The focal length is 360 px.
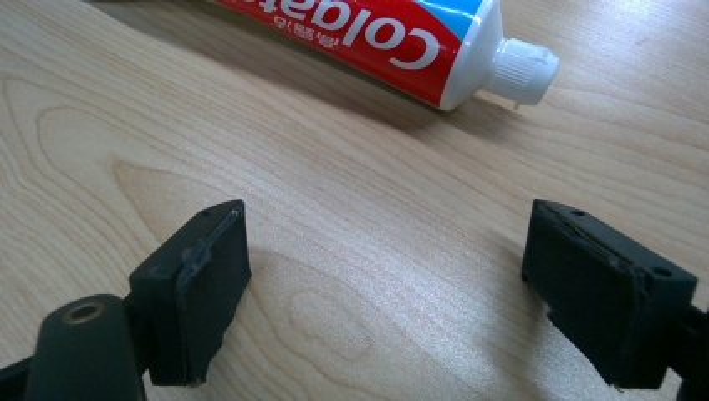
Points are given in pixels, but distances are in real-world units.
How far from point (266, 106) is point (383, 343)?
0.092 metres

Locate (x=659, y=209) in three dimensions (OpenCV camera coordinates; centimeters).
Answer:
(9.6, 0.3, 11.3)

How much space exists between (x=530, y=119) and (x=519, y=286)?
0.063 m

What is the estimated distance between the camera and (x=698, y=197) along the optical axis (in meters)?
0.115

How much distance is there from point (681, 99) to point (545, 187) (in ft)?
0.234

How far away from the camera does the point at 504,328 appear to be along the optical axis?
9.7 centimetres

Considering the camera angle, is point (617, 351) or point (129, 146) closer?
point (617, 351)

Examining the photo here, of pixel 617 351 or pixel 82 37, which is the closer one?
pixel 617 351

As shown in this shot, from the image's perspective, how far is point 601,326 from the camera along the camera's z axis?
6.5 cm

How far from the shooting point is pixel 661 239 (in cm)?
10.8

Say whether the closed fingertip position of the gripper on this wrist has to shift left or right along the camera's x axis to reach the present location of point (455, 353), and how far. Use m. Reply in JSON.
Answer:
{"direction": "right", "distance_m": 0.018}

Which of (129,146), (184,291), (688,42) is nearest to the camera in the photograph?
(184,291)

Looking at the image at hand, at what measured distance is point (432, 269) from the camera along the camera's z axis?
105 millimetres

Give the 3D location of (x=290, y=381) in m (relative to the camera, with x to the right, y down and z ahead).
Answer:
(-0.016, 0.046, 0.092)

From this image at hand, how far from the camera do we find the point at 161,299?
5.9cm

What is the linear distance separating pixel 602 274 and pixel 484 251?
4.4 centimetres

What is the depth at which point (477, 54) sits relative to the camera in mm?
106

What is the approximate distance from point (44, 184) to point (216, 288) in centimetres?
9.3

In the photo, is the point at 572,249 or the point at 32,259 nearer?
the point at 572,249

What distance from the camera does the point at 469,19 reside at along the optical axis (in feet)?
0.337

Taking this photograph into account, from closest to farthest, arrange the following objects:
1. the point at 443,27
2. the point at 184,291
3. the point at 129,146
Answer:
the point at 184,291 → the point at 443,27 → the point at 129,146

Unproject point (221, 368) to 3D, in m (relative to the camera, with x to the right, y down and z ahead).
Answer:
(-0.034, 0.043, 0.093)

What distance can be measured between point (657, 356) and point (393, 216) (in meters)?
0.069

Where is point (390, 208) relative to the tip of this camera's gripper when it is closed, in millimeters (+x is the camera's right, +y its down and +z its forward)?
(3, -4, 2)

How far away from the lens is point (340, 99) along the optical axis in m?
0.136

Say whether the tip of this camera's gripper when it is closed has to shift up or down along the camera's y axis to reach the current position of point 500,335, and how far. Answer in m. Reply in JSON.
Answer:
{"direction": "down", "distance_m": 0.029}

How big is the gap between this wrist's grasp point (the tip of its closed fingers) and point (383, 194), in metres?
0.009
